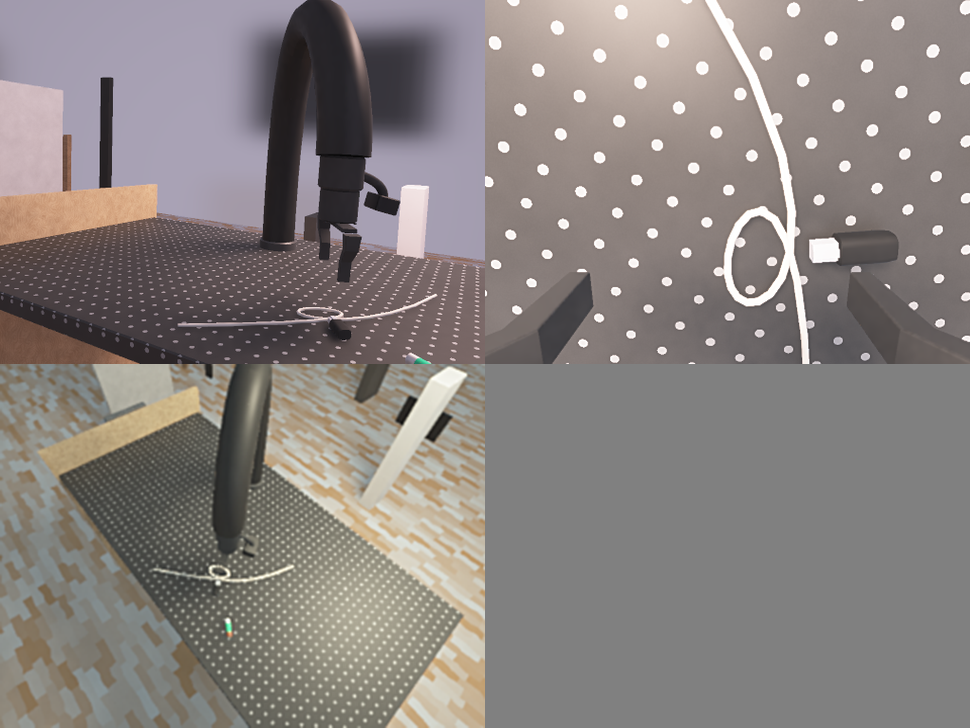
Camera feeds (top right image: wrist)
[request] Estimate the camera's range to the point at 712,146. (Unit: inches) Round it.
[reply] 6
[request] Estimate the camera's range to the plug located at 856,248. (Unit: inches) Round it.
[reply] 6
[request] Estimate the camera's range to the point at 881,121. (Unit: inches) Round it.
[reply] 6
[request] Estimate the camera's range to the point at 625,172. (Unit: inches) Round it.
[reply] 6
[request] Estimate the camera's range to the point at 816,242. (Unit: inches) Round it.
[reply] 6
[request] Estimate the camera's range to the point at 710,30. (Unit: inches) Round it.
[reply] 5
